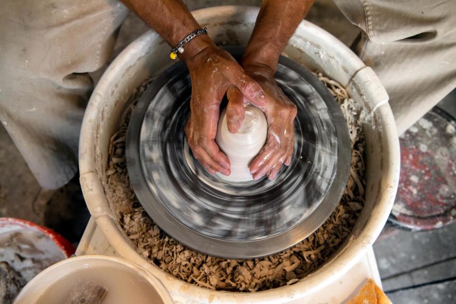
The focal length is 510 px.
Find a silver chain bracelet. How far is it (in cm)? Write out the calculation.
Location: (185, 41)
Opposite edges: (169, 56), (206, 27)
Apparent span = sqrt((206 - 169)^2 + (56 - 27)^2) = 47 px
Physical span: about 6.5 cm
Depth = focal length * physical span / apparent span = 510 * 6.5 / 47 = 70.5 cm
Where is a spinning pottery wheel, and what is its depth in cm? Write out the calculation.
Location: (234, 202)
Opposite edges: (128, 169), (346, 173)
Apparent span = sqrt((346 - 128)^2 + (173 - 169)^2) = 218 px
Physical span: about 30.6 cm
Depth = focal length * physical span / apparent span = 510 * 30.6 / 218 = 71.6 cm
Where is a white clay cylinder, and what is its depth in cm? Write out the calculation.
Location: (242, 143)
Opposite edges: (232, 181), (252, 106)
Apparent span = sqrt((252 - 232)^2 + (181 - 106)^2) = 78 px
Physical span: about 9.8 cm
Depth = focal length * physical span / apparent span = 510 * 9.8 / 78 = 64.1 cm
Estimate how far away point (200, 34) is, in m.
0.708
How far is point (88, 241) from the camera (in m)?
0.753
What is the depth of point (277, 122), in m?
0.660
